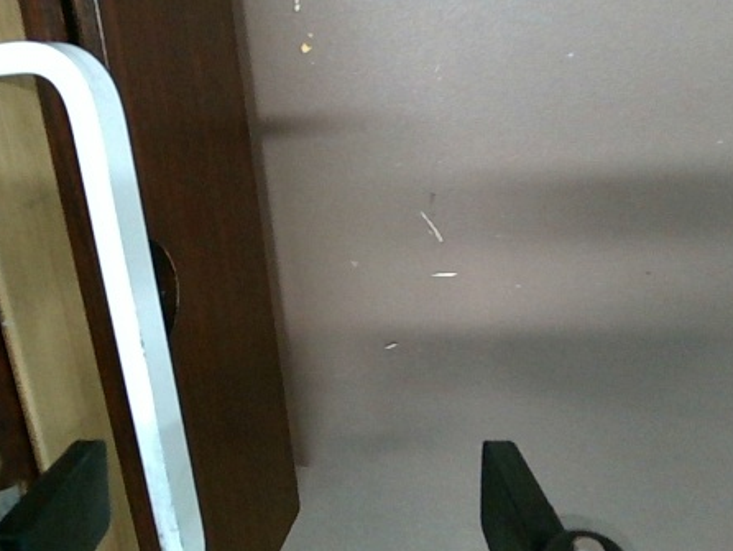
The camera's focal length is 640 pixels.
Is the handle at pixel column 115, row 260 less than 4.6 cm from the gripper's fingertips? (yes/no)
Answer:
No.
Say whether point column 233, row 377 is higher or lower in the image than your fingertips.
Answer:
Higher.
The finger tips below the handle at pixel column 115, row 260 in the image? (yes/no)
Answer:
Yes.
